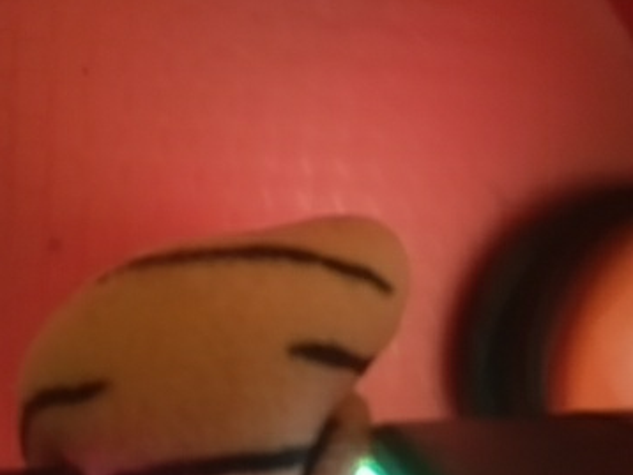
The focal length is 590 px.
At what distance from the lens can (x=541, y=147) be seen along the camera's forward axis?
5.63 inches

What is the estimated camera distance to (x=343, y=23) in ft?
0.43

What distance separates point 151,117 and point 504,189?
0.08 m

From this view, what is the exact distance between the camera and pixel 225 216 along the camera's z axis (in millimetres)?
124

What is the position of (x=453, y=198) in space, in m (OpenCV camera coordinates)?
(0.031, -0.009, 0.137)

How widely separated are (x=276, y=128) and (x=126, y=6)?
0.131 ft

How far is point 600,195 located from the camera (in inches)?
5.70

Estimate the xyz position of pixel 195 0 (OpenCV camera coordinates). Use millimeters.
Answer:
(-25, -50, 124)

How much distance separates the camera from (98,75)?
0.389 feet

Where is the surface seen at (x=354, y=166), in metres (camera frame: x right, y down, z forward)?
(0.008, -0.015, 0.132)

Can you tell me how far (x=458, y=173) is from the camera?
0.452ft

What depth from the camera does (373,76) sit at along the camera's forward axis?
134mm

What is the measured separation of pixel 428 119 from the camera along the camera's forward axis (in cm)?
13.7

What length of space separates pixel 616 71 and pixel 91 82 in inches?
4.78

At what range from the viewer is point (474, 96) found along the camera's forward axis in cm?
14.0

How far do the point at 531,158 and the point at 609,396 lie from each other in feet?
0.19
